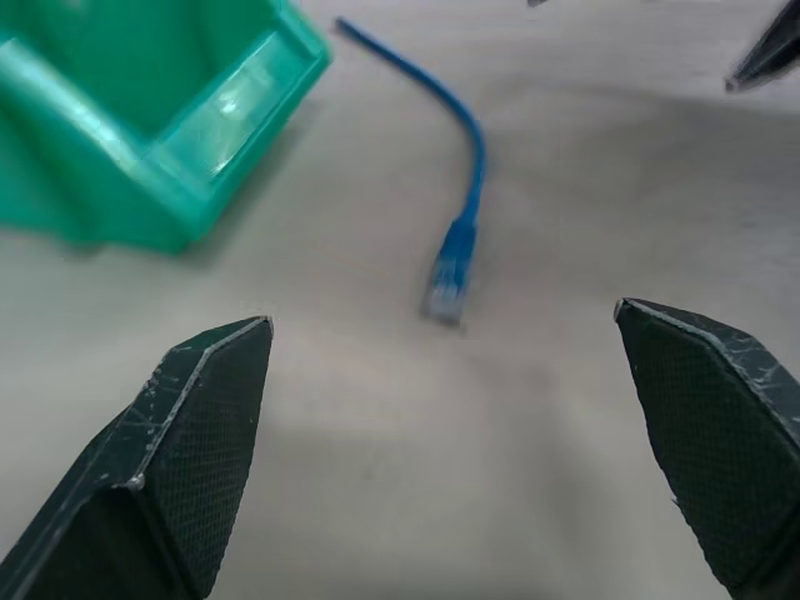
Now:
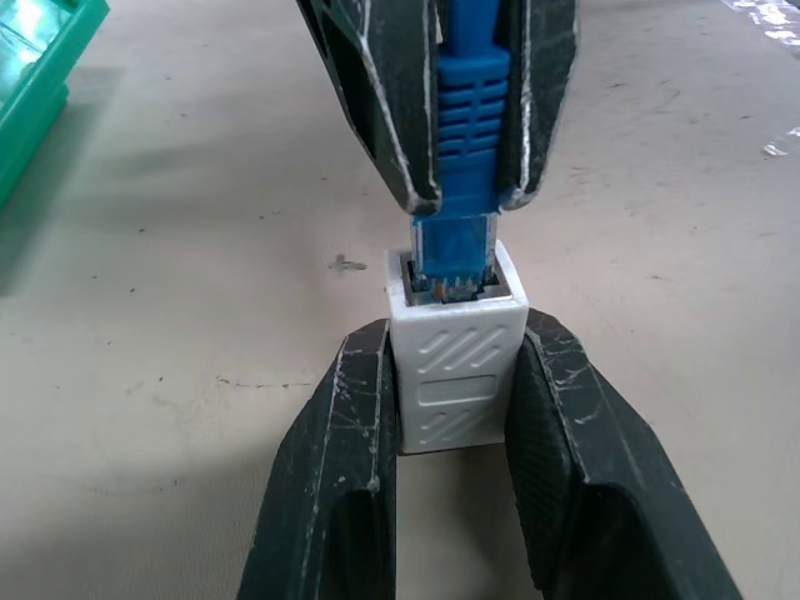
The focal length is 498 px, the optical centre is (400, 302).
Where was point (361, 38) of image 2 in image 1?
moved
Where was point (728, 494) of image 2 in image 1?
out of view
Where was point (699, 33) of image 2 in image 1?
out of view
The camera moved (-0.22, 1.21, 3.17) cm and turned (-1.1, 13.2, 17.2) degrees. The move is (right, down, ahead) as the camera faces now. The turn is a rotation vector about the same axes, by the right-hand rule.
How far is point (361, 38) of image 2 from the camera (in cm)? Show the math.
In image 1: it moved, so can't triangulate
Depth by eye ≈ 5.5 cm
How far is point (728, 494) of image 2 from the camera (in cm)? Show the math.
In image 1: out of view, so can't triangulate
Depth by eye ≈ 8.1 cm
